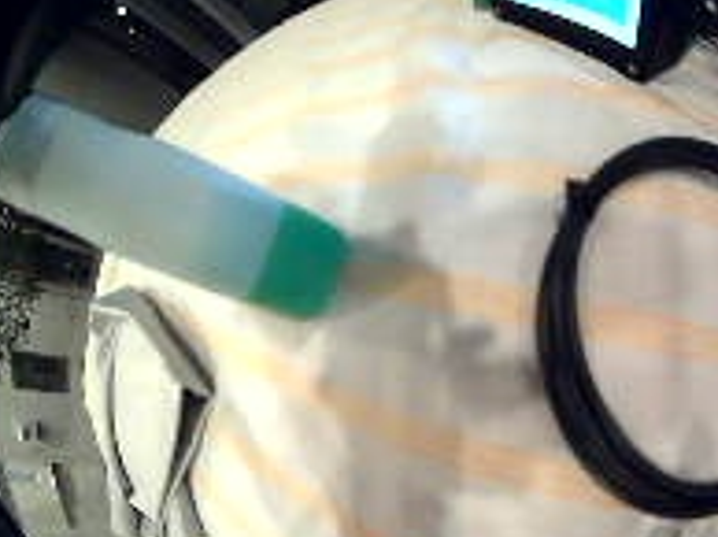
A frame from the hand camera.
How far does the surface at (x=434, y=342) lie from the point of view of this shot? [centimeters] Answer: About 11.7 centimetres.
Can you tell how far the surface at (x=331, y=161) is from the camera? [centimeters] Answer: I'd estimate 18.6 centimetres.
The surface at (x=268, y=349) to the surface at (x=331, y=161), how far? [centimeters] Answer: That's roughly 13.0 centimetres.
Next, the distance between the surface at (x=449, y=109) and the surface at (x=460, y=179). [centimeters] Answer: Best guess: 5.3 centimetres.
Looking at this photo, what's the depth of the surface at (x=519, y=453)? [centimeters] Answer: About 8.4 centimetres from the camera.
